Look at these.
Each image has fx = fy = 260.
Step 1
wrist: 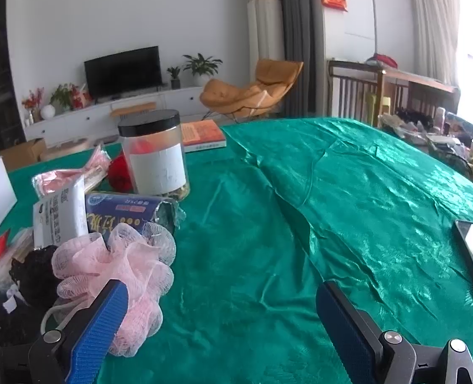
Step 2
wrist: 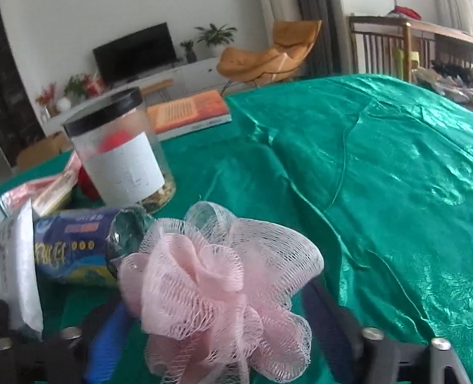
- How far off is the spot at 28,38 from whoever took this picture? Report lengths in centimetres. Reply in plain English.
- Looking through the camera, the spot at 28,38 is about 189.4 centimeters away.
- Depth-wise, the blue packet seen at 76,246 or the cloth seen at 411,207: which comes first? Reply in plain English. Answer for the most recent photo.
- When the blue packet seen at 76,246 and the cloth seen at 411,207 are compared by distance to the camera, the closer is the blue packet.
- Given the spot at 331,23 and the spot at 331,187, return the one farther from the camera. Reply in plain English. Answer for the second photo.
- Between the spot at 331,23 and the spot at 331,187, the greater distance from the camera belongs to the spot at 331,23.
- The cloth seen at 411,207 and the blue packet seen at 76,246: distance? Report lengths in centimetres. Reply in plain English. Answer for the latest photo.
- The straight-line distance between the cloth seen at 411,207 and the blue packet seen at 76,246 is 27.3 centimeters.
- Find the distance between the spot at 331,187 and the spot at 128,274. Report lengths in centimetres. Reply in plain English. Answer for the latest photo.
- Between the spot at 331,187 and the spot at 128,274, the distance is 19.5 centimeters.
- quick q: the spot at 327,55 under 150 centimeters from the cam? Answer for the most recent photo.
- no
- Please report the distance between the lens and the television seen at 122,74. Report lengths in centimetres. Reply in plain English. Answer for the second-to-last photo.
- Relative to the camera, the television seen at 122,74 sits at a depth of 250.9 centimeters.
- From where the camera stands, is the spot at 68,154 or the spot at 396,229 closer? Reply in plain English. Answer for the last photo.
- From the camera's viewpoint, the closer of the spot at 68,154 and the spot at 396,229 is the spot at 396,229.
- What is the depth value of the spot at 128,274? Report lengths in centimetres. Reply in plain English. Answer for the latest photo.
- The spot at 128,274 appears at a camera distance of 9.1 centimeters.
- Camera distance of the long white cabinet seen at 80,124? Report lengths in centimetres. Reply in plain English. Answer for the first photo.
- The long white cabinet seen at 80,124 sits 247.3 centimeters from the camera.
